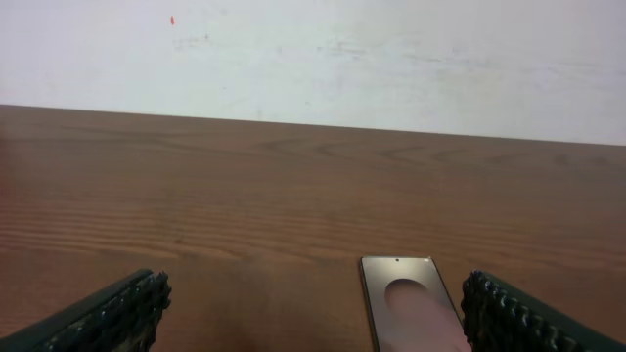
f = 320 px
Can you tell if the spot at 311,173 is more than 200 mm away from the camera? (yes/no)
yes

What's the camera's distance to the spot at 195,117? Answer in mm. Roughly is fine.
596

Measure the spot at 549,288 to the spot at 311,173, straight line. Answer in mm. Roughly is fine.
308

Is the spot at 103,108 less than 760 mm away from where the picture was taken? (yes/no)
yes

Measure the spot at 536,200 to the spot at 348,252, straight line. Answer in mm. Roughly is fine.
315

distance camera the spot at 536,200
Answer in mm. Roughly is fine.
459

